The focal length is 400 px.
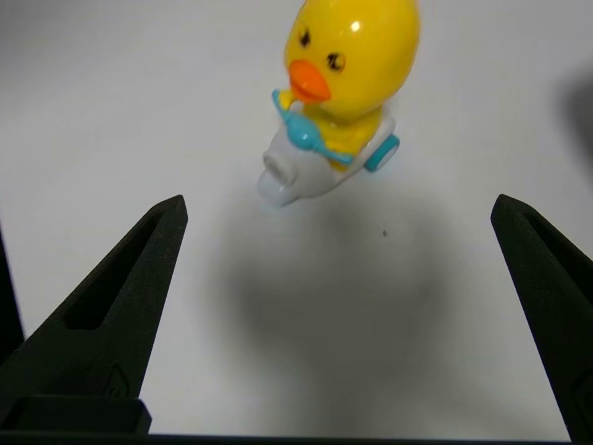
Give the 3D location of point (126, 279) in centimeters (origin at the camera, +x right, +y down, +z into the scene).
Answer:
(-4.0, 1.3, 9.5)

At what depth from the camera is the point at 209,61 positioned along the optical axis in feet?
0.935

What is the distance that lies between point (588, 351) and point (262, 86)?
0.249 meters

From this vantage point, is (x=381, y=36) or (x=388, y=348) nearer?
(x=381, y=36)

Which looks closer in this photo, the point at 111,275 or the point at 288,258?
the point at 111,275

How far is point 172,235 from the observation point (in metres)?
0.117

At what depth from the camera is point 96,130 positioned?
0.254m

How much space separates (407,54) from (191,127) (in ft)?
0.500

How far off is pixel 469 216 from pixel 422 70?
4.86 inches

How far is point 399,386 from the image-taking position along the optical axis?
0.212m

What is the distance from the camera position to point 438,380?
21.5 cm

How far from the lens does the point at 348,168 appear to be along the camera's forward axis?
22.7cm

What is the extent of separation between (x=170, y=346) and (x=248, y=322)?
0.042 m

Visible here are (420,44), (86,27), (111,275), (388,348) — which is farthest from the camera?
(420,44)

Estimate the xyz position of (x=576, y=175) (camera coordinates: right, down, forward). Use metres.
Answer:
(0.199, -0.034, 0.281)

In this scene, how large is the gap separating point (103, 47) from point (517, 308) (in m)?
0.319

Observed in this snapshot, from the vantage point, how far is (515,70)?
1.039 feet

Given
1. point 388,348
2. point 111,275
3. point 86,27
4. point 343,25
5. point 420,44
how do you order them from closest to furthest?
point 111,275 → point 343,25 → point 388,348 → point 86,27 → point 420,44

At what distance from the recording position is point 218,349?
21.1cm

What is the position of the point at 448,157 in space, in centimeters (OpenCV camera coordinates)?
(10.4, -4.4, 27.5)

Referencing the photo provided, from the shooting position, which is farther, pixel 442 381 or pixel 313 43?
pixel 442 381

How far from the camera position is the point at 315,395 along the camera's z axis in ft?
0.677

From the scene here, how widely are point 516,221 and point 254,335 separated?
5.80 inches
